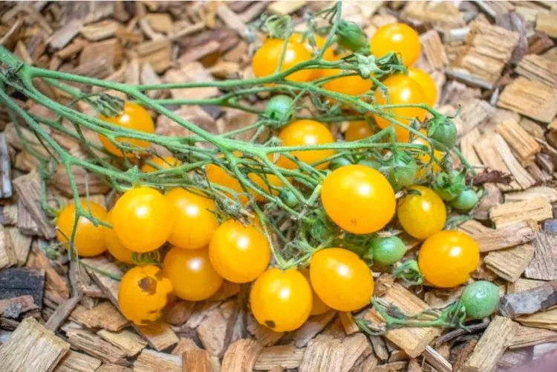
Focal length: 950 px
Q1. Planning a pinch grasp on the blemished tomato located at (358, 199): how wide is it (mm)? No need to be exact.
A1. approx. 26 mm

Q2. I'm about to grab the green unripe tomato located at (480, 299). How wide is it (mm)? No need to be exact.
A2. approx. 15 mm

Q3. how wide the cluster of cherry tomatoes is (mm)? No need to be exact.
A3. approx. 136 mm

